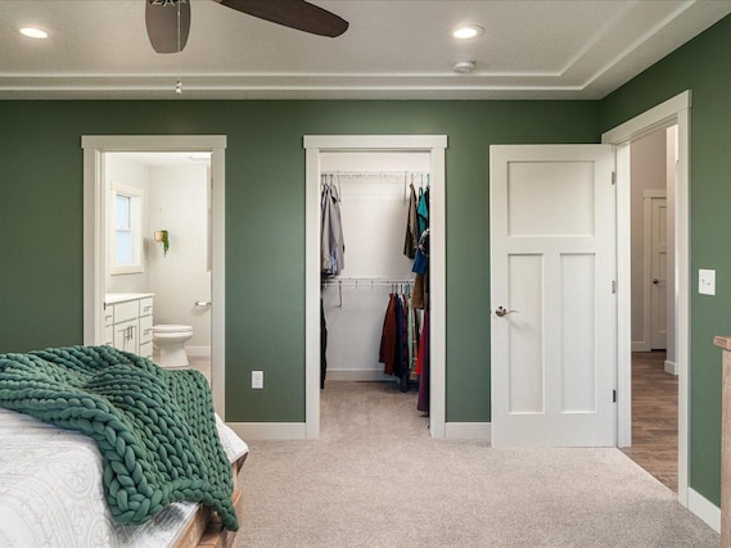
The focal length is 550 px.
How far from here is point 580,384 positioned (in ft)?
11.7

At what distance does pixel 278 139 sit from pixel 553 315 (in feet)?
7.14

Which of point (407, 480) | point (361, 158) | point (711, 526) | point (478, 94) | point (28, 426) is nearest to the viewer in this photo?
point (28, 426)

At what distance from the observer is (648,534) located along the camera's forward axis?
2.40 metres

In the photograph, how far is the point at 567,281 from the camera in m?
3.56

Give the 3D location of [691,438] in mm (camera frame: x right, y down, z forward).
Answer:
(1598, 805, 2678)

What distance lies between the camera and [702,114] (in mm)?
2594

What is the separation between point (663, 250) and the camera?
22.8 ft

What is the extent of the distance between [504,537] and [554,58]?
2.53 metres

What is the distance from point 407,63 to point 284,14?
150 cm

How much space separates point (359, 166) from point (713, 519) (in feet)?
13.3

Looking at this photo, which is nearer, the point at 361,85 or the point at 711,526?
the point at 711,526

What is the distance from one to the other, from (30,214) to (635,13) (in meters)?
3.82

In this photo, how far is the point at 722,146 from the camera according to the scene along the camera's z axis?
8.05 ft

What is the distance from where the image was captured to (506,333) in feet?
11.6

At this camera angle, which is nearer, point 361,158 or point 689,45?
point 689,45

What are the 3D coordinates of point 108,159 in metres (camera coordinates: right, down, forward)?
(-2.74, -1.22, 5.85)

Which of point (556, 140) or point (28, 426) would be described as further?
point (556, 140)

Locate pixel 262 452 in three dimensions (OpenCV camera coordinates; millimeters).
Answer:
(-651, 1131, 3473)

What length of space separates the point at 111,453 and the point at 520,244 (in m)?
2.91

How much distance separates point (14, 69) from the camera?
331cm

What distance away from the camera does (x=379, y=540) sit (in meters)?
2.35

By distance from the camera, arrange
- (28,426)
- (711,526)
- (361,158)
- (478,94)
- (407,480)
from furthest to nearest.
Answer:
(361,158) > (478,94) > (407,480) > (711,526) > (28,426)
